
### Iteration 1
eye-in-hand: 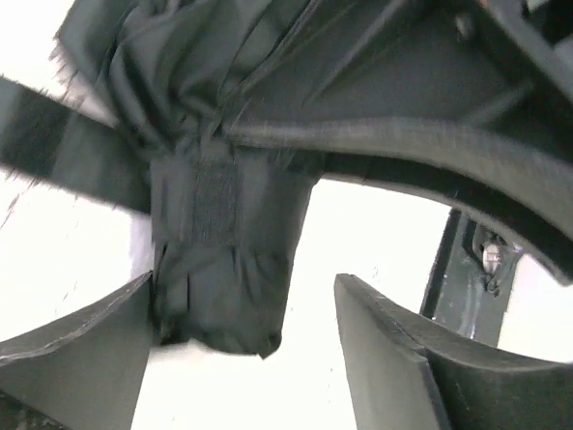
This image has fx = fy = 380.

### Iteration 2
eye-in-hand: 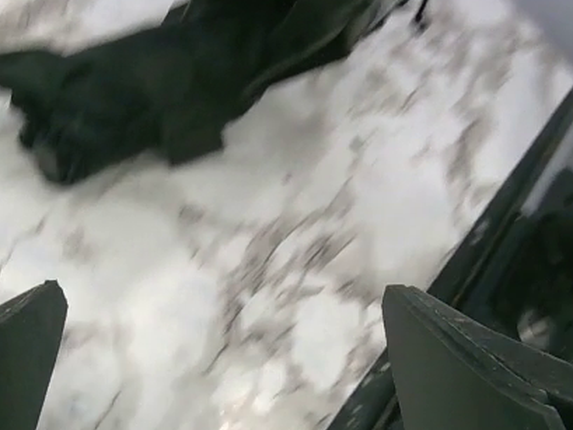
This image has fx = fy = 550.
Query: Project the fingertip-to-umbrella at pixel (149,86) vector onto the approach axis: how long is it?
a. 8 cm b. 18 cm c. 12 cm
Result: c.
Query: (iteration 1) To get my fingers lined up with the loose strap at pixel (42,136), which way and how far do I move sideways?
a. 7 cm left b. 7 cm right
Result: a.
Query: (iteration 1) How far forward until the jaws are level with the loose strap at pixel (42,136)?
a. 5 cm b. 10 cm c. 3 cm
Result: c.
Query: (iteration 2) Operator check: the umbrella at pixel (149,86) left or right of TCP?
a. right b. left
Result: b.
